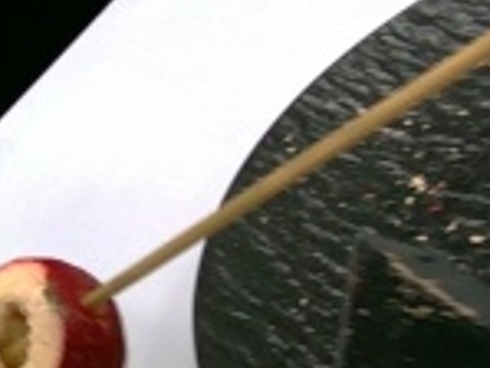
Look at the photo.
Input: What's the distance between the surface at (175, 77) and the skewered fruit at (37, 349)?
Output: 29.2 cm
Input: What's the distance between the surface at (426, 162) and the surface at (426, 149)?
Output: 0.6 cm
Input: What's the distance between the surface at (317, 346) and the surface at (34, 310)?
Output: 9.2 cm
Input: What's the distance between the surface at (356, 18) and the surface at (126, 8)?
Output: 24.7 cm
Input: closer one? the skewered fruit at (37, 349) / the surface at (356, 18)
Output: the skewered fruit at (37, 349)
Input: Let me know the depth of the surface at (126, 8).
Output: 53.1 cm
